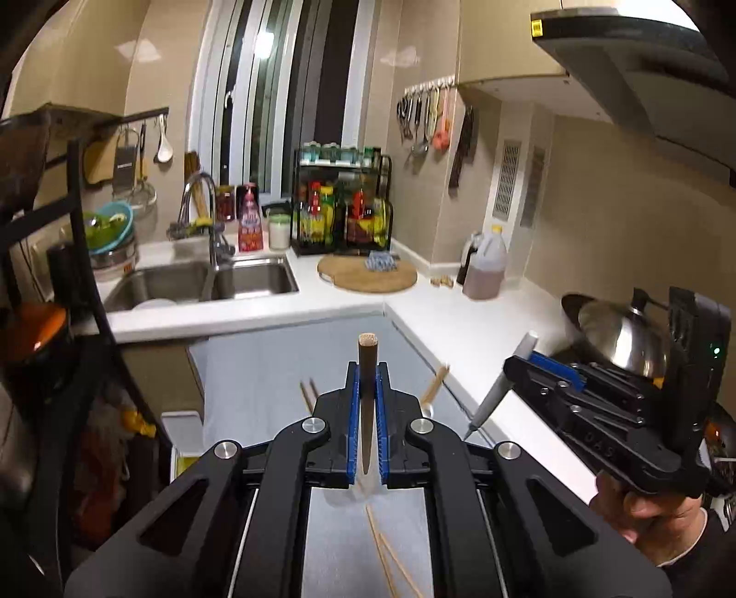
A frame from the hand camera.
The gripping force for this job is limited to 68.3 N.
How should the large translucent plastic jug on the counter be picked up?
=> Gently, by its handle, kept upright.
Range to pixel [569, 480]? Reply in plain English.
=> The camera is separated from pixel [569, 480] by 31.3 centimetres.
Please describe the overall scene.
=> The scene is a kitchen with a white L-shaped counter, a double-basin sink beneath a window, and utensils hanging on the walls. A rack of bottles and jars stands in the corner, and a range hood is at the upper right. In the foreground, black gripper jaws hold a slender wooden object, while a hand at the right holds another black gripper device.
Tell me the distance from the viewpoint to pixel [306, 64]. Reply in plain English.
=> From where the picture was taken, pixel [306, 64] is about 91.6 centimetres away.
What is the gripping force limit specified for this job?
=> 68.3 N
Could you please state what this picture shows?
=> The picture shows a domestic kitchen viewed from behind a black gripper that is holding a slender wooden object.
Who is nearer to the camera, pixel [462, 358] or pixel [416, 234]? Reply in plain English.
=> In the depth comparison of pixel [462, 358] and pixel [416, 234], the closer one is pixel [462, 358].
